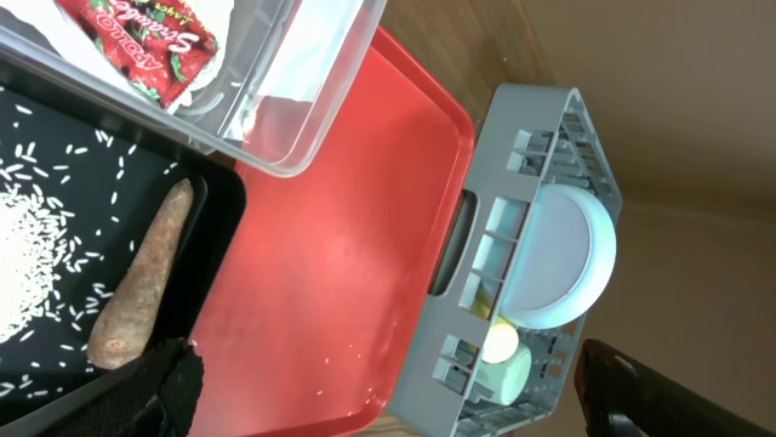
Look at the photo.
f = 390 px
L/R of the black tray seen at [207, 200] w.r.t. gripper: Left
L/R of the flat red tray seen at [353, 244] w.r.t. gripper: Left
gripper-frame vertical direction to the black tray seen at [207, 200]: Down
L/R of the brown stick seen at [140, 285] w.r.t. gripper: Left
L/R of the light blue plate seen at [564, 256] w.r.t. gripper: Right
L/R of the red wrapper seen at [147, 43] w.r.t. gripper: Left
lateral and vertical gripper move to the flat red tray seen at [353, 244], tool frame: Left 36 mm, then down 129 mm
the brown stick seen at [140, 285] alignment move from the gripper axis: Left 156 mm, then down 73 mm
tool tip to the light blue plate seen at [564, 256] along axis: 298 mm
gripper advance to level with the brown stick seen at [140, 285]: 130 mm
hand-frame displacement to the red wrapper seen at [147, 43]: Left 133 mm, then up 65 mm, then forward 165 mm
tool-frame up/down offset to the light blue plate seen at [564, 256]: Down 153 mm
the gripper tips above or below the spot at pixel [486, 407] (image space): Above
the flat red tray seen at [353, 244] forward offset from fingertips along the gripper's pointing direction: 282 mm
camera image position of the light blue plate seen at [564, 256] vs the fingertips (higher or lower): Higher
